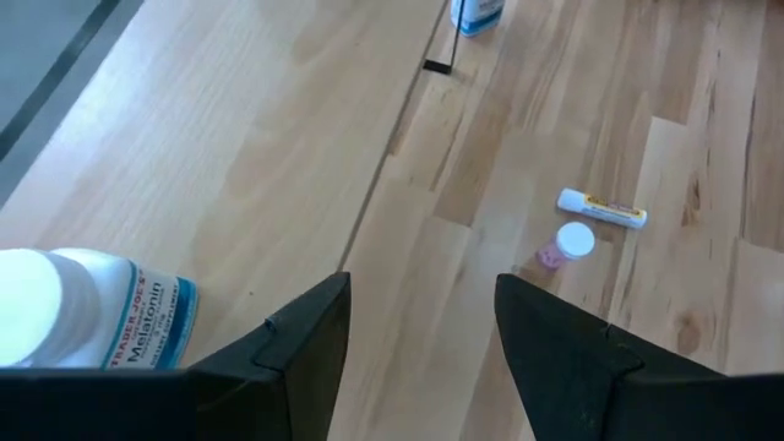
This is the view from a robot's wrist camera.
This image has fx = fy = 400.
In a mirror-image copy of the picture, is the pink-capped vial at (566,243) farther right than the white melatonin bottle at (74,321)?
Options: yes | no
-> no
When the white melatonin bottle at (74,321) is pulled away from the pink-capped vial at (566,243), which side of the white melatonin bottle at (74,321) goes last, right or left?
Options: right | left
-> right
If a sonar at the camera pinged, whose echo would come back last, the pink-capped vial at (566,243) or the white melatonin bottle at (74,321)?
Options: the white melatonin bottle | the pink-capped vial
-> the pink-capped vial
Does reaching the white melatonin bottle at (74,321) with the camera take a longer move than reaching the pink-capped vial at (566,243)?
Options: yes | no
-> no
